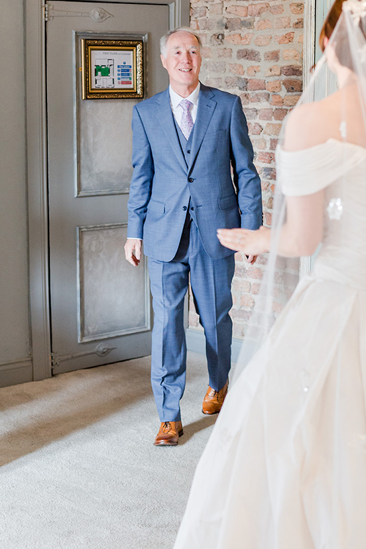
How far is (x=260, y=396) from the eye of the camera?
6.64ft

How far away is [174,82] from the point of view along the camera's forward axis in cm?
377

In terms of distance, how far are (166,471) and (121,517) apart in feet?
1.41

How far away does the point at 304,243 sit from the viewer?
2.07m

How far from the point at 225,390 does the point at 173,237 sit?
0.90m

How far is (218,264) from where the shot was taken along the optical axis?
384 cm

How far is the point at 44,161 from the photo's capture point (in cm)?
459

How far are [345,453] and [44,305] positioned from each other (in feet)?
9.90

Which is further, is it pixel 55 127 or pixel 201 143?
pixel 55 127

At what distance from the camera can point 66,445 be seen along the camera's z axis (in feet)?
12.6

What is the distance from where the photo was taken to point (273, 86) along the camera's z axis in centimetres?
466

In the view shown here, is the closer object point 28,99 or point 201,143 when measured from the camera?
point 201,143

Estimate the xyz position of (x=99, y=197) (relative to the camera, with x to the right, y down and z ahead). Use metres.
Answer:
(-0.48, -0.44, 4.86)

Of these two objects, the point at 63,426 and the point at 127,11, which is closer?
the point at 63,426

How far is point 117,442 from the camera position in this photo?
387 centimetres

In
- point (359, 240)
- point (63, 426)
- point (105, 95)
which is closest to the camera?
point (359, 240)

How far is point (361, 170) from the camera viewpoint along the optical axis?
1986 millimetres

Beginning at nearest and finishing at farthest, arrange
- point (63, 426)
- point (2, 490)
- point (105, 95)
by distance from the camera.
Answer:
1. point (2, 490)
2. point (63, 426)
3. point (105, 95)

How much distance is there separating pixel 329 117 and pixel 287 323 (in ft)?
1.68

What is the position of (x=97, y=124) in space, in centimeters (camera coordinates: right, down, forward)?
(-48, -85, 480)

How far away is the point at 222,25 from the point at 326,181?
315cm

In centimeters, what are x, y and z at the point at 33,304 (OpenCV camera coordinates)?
(-81, 16, 467)

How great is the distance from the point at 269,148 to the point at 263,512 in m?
3.07
